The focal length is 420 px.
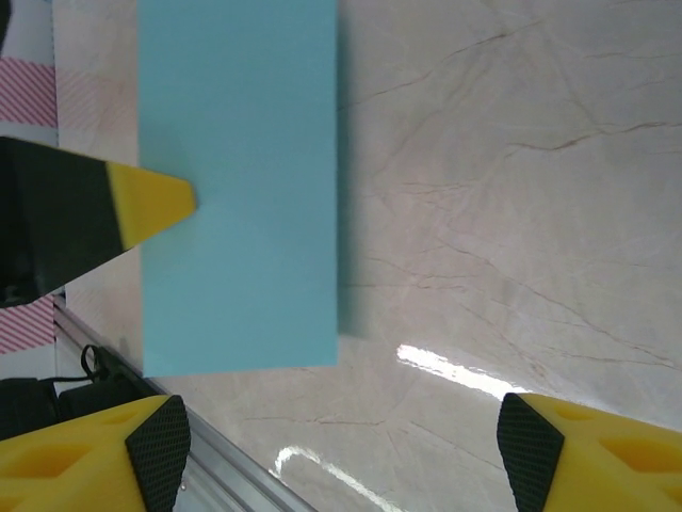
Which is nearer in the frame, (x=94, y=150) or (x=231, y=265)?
(x=231, y=265)

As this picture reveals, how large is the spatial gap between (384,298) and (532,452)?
0.485 ft

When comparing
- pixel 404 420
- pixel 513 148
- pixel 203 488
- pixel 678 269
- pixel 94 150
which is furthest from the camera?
pixel 94 150

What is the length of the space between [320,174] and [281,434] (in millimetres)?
191

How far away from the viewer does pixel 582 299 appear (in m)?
0.16

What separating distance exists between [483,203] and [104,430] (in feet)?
0.53

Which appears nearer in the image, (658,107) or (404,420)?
(658,107)

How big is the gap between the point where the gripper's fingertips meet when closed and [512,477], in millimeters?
38

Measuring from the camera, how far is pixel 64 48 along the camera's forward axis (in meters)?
0.54

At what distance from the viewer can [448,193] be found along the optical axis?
0.19 meters

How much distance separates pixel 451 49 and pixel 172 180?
0.451ft

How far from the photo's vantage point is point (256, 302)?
0.21 metres

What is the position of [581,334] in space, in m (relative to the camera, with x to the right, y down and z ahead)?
(0.095, 0.030, 0.161)

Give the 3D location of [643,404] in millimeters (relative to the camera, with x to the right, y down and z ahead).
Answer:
(111, 53, 149)

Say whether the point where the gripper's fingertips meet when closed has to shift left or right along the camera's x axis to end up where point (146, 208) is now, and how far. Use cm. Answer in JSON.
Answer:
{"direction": "left", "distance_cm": 8.0}

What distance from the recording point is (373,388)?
9.23 inches

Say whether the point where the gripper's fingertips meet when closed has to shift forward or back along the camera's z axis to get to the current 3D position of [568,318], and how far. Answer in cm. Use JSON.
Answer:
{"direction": "forward", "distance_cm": 7.1}

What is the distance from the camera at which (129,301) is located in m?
0.47

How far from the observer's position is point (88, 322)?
56.7 centimetres

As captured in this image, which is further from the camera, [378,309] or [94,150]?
[94,150]

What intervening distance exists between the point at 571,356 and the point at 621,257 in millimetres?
43

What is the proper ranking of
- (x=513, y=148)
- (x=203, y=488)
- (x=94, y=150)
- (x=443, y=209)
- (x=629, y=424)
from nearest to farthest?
(x=629, y=424)
(x=513, y=148)
(x=443, y=209)
(x=203, y=488)
(x=94, y=150)

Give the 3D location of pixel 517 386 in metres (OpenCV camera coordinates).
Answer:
(0.078, 0.056, 0.180)

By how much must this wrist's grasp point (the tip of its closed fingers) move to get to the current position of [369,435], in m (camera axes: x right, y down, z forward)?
(0.018, 0.067, 0.147)

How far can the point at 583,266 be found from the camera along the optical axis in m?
0.16

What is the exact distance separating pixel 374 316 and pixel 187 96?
0.14 metres

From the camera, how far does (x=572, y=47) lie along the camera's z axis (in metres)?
0.15
